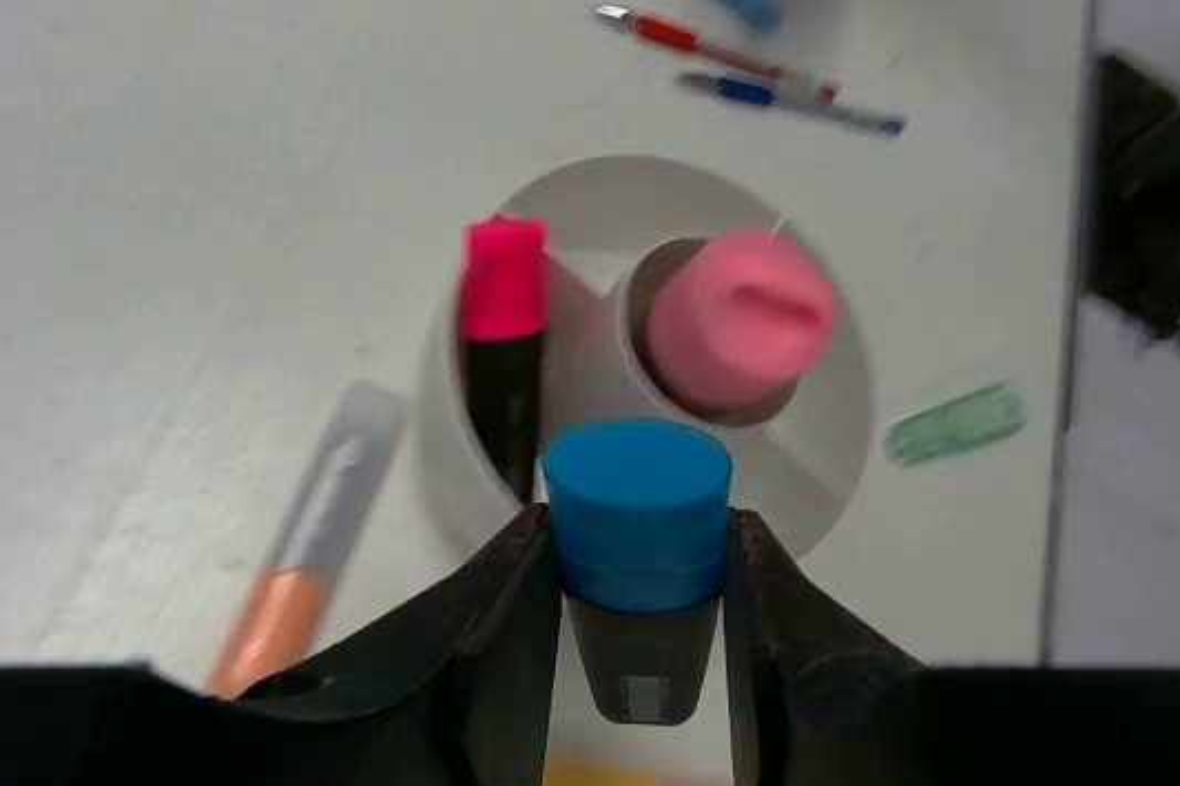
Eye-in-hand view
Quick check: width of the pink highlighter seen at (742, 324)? It's about 51 mm across.
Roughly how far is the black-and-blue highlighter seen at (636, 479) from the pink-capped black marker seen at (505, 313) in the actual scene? roughly 133 mm
